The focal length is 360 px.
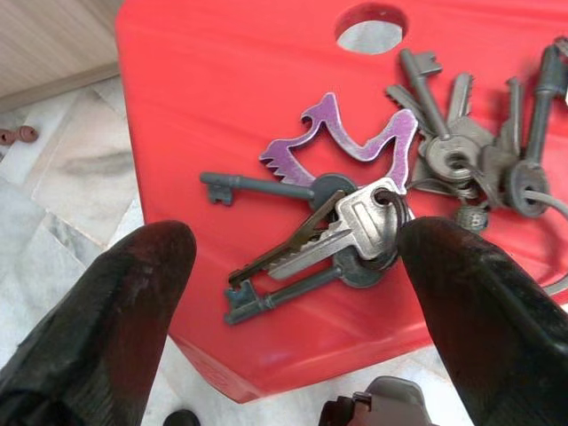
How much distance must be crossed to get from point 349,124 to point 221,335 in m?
0.095

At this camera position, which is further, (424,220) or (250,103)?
(250,103)

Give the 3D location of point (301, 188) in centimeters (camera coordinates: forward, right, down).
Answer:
(13.6, 0.7, -0.8)

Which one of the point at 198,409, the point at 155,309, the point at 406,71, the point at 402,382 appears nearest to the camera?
the point at 155,309

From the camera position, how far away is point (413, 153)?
13.2 cm

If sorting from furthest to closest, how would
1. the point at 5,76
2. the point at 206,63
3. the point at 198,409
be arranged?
1. the point at 5,76
2. the point at 198,409
3. the point at 206,63

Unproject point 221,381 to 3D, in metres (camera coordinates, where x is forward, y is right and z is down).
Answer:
(0.137, -0.023, 0.067)

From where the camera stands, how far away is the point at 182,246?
9.1cm

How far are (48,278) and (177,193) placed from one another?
754mm

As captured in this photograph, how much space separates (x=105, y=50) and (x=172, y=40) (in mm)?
650

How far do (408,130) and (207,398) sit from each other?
1.901ft

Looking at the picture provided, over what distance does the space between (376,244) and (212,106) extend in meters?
0.100

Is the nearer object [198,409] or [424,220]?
[424,220]

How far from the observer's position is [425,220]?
0.304ft

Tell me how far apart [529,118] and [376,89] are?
2.18 inches

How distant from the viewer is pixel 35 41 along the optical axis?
681 mm

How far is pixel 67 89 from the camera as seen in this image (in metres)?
0.852

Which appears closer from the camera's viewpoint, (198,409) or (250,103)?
(250,103)

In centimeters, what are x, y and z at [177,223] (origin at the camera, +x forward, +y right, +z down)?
(9.4, -2.8, 0.4)

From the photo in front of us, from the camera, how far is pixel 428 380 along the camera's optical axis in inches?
19.73

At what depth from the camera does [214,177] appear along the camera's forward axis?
0.490 feet

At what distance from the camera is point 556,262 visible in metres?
0.110

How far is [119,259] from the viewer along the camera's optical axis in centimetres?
6.9
